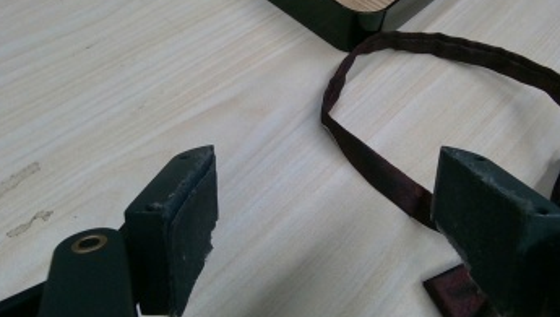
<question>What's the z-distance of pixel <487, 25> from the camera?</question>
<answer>0.230 metres</answer>
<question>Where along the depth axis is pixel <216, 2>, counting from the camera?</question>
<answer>0.232 metres</answer>
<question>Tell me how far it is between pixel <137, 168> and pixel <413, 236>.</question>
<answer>0.134 metres</answer>
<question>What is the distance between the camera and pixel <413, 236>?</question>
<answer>0.159 metres</answer>
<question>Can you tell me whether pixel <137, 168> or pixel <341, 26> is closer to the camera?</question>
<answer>pixel <137, 168></answer>
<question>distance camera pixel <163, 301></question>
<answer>0.072 metres</answer>
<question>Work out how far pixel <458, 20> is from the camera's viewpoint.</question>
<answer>0.231 metres</answer>
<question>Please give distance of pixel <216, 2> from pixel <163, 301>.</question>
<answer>0.208 metres</answer>
